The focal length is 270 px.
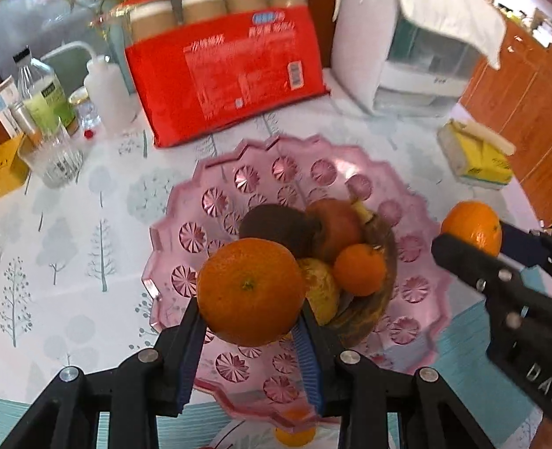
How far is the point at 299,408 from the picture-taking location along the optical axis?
163mm

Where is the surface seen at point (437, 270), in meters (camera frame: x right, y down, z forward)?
(0.157, 0.041, 0.225)

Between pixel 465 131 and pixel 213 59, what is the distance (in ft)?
1.285

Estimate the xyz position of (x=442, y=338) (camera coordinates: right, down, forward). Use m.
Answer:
(0.199, 0.127, 0.251)

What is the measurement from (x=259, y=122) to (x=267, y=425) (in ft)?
1.278

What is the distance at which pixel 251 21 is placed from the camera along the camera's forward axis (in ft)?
0.915

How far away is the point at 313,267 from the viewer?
0.710 feet

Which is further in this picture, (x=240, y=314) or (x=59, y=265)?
(x=59, y=265)

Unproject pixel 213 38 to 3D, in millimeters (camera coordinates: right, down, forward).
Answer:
(-68, -231, 269)

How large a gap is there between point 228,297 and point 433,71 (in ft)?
1.497

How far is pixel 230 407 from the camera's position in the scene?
0.151 meters

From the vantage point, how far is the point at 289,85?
366mm

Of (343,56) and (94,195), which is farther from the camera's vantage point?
(343,56)

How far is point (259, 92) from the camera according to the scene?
346 mm

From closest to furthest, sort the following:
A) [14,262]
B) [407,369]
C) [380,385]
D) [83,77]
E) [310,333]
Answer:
[380,385], [310,333], [407,369], [14,262], [83,77]

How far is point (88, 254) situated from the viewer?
0.266m

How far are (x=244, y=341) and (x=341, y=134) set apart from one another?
36.1 centimetres

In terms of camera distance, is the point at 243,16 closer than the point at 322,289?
No

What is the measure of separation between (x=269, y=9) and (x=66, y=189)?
389 mm

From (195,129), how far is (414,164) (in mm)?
327

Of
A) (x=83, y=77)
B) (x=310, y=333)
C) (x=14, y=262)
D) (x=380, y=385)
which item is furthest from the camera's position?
(x=83, y=77)

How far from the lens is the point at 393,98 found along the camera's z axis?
0.393 m

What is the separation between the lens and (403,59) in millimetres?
313
